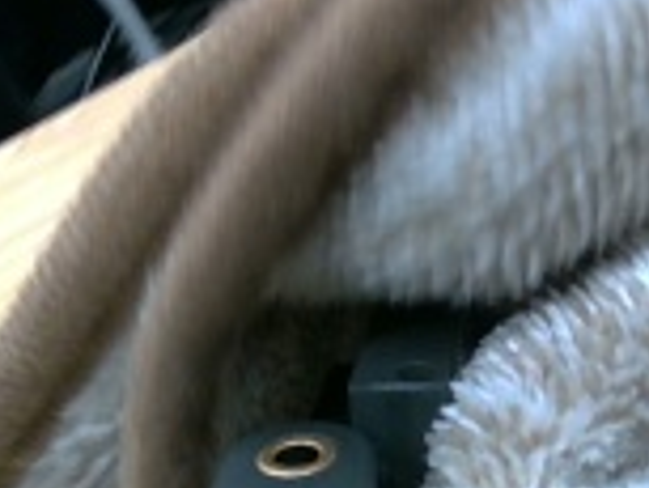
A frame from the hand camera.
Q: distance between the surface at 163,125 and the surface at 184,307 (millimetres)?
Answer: distance from the surface at 163,125 to the surface at 184,307 is roughly 16 millimetres
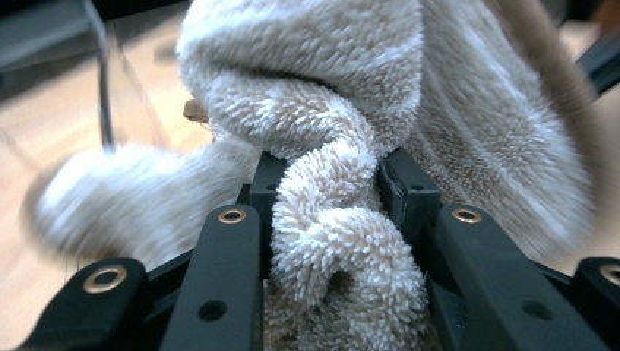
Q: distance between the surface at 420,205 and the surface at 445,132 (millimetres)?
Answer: distance from the surface at 420,205 to the surface at 445,132 is roughly 54 millimetres
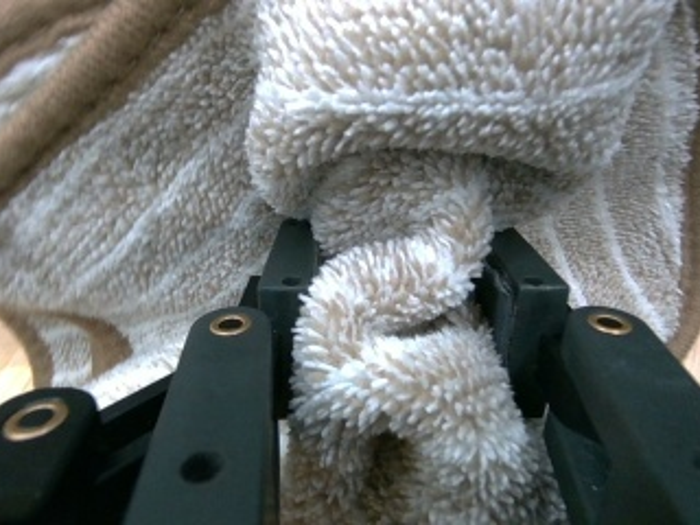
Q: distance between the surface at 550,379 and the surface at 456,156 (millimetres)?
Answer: distance from the surface at 550,379 to the surface at 456,156 is roughly 40 millimetres
